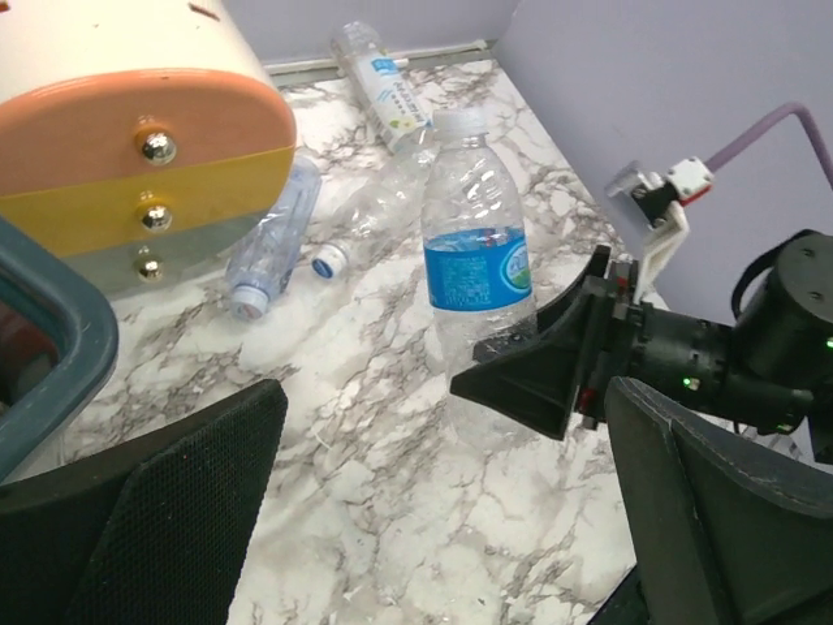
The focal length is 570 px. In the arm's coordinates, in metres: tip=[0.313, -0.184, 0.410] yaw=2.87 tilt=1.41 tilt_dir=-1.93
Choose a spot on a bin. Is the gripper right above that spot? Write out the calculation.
Bin: pixel (16, 319)
Spot straight below the gripper: (226, 554)
Gap right in the image ~ -0.114 m
Gap up in the image ~ 0.032 m
Image right, in the arm's axes = (cos(yaw), sin(yaw)) = (cos(2.87), sin(2.87)) = (-0.963, 0.268)
Image up, in the arm's axes = (-sin(yaw), cos(yaw)) = (-0.268, -0.963)
Move = gap right * image right + gap up * image up = -0.114 * (-0.963, 0.268) + 0.032 * (-0.268, -0.963) = (0.101, -0.061) m
New position = tip + move = (0.313, -0.184) + (0.101, -0.061) = (0.414, -0.245) m
Distance to move = sqrt(0.101**2 + (-0.061)**2) = 0.118 m
Lined up (within 0.02 m)? 0.118 >= 0.02, so no
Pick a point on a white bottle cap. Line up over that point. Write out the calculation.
White bottle cap: pixel (329, 261)
Spot straight below the gripper: (226, 554)
Gap right in the image ~ 0.040 m
Gap up in the image ~ 0.271 m
Image right, in the arm's axes = (cos(yaw), sin(yaw)) = (cos(2.87), sin(2.87)) = (-0.963, 0.268)
Image up, in the arm's axes = (-sin(yaw), cos(yaw)) = (-0.268, -0.963)
Move = gap right * image right + gap up * image up = 0.040 * (-0.963, 0.268) + 0.271 * (-0.268, -0.963) = (-0.111, -0.250) m
New position = tip + move = (0.313, -0.184) + (-0.111, -0.250) = (0.202, -0.434) m
Distance to move = sqrt((-0.111)**2 + (-0.250)**2) = 0.274 m
Lined up before moving (within 0.02 m)? 0.274 >= 0.02, so no
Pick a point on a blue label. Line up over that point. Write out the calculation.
Blue label: pixel (479, 272)
Spot straight below the gripper: (226, 554)
Gap right in the image ~ 0.078 m
Gap up in the image ~ 0.130 m
Image right, in the arm's axes = (cos(yaw), sin(yaw)) = (cos(2.87), sin(2.87)) = (-0.963, 0.268)
Image up, in the arm's axes = (-sin(yaw), cos(yaw)) = (-0.268, -0.963)
Move = gap right * image right + gap up * image up = 0.078 * (-0.963, 0.268) + 0.130 * (-0.268, -0.963) = (-0.110, -0.104) m
New position = tip + move = (0.313, -0.184) + (-0.110, -0.104) = (0.203, -0.288) m
Distance to move = sqrt((-0.110)**2 + (-0.104)**2) = 0.151 m
Lined up before moving (within 0.02 m)? 0.151 >= 0.02, so no
